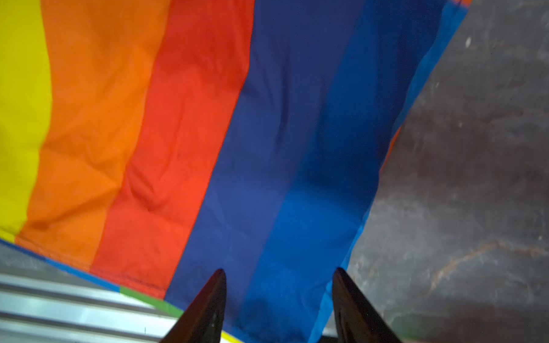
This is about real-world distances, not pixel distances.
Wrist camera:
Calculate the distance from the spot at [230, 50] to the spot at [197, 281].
19.9 cm.
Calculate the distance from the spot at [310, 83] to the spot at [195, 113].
10.2 cm.
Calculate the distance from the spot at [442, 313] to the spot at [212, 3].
35.4 cm.
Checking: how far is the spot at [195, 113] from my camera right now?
17.6 cm.
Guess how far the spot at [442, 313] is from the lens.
21.8 cm.
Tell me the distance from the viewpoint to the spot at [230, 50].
16.7 cm.
